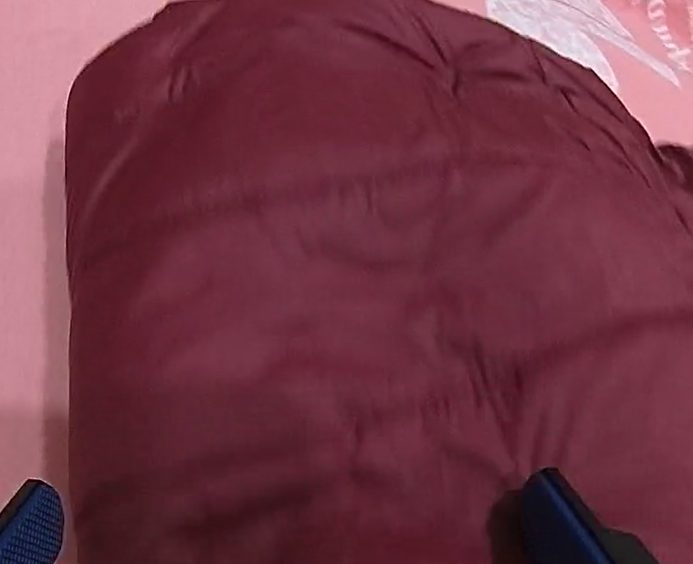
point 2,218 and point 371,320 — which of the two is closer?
point 371,320

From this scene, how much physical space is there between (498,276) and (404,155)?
0.132ft

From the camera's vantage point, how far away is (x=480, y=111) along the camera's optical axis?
0.542 feet

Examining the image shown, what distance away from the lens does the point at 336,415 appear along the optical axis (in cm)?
11.2

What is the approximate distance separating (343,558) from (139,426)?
0.052 m

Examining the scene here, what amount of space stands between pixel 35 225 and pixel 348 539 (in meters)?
0.172

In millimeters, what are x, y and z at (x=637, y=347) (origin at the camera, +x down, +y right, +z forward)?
(15, 71, 123)

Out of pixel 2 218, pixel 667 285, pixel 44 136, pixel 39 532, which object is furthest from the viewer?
pixel 44 136

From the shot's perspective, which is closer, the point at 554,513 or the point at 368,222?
the point at 554,513

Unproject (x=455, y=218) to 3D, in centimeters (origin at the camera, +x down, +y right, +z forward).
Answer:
(-1.6, 2.8, 14.0)

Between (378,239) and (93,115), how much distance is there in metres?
0.101

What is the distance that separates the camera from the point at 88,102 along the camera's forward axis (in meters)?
0.170

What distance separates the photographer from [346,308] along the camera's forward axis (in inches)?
4.97

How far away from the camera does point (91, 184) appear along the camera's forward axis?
146 millimetres

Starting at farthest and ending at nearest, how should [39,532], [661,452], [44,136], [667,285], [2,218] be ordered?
[44,136]
[2,218]
[667,285]
[661,452]
[39,532]

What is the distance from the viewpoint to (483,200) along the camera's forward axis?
14.3 centimetres

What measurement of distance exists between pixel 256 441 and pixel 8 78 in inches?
9.89

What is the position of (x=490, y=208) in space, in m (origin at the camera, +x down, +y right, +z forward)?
(-0.019, 0.038, 0.142)

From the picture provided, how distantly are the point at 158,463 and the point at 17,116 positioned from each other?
208 mm

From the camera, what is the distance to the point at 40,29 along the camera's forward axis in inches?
10.59

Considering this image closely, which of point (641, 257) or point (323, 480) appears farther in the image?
point (641, 257)

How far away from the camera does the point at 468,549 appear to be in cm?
9.9

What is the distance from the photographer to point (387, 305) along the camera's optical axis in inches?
5.04
